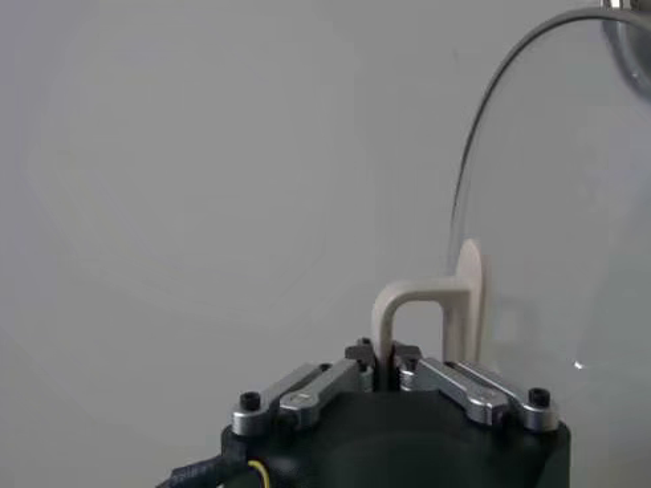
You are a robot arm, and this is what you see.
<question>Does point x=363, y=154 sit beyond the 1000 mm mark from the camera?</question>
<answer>no</answer>
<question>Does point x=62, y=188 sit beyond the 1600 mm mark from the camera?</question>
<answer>no</answer>
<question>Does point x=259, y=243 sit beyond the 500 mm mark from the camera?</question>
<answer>yes</answer>
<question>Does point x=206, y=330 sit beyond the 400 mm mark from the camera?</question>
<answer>yes</answer>
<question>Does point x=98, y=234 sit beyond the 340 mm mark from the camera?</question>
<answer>yes</answer>
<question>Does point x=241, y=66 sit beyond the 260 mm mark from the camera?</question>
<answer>yes</answer>
